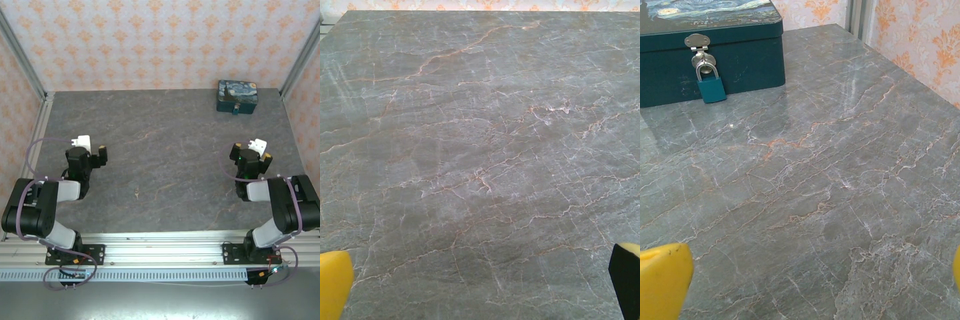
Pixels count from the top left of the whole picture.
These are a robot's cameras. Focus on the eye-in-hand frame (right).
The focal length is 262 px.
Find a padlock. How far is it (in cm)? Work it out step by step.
Position in the image: (710, 85)
Edge pixels: (702, 60), (716, 101)
Span in the image = sqrt((716 - 702)**2 + (101 - 60)**2) = 43 px
Actual span ~ 4.5 cm
Distance from the camera = focal length * actual span / span in the image = 262 * 4.5 / 43 = 27.4 cm
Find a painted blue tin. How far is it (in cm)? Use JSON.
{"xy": [647, 73], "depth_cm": 25.7}
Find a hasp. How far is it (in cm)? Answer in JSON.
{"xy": [699, 41], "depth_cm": 25.0}
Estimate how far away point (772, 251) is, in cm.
17.2
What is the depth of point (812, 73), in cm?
34.2
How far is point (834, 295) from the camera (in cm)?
15.4
